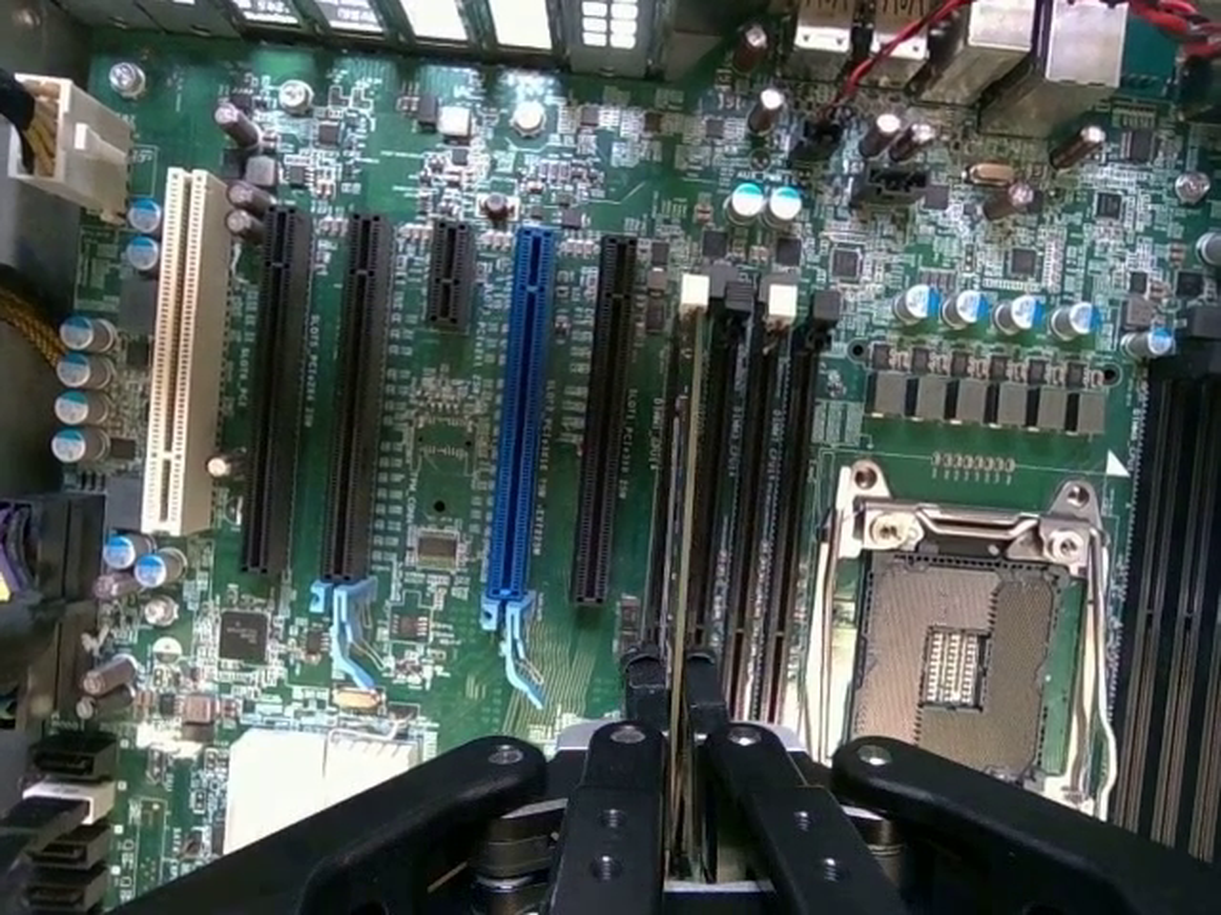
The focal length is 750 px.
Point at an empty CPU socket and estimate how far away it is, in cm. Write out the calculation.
Location: (954, 668)
Opposite edges: (865, 645), (1038, 673)
Apparent size = sqrt((1038 - 865)^2 + (673 - 645)^2) = 175 px
Physical size: about 4.6 cm
Distance from the camera = focal length * physical size / apparent size = 750 * 4.6 / 175 = 19.7 cm
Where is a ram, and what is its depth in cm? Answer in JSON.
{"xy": [676, 458], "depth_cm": 18.9}
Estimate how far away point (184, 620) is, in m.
0.190
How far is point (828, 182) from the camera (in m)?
0.189
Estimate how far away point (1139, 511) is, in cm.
19.2
